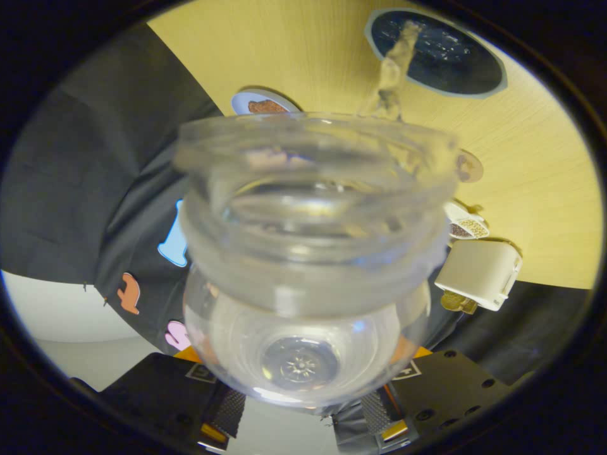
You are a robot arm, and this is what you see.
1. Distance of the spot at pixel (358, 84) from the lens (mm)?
211 millimetres
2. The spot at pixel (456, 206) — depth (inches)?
13.1 inches
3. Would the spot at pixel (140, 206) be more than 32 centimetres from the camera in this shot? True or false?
true
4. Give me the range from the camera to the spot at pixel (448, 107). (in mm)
155 millimetres
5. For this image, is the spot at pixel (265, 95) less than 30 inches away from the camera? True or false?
true
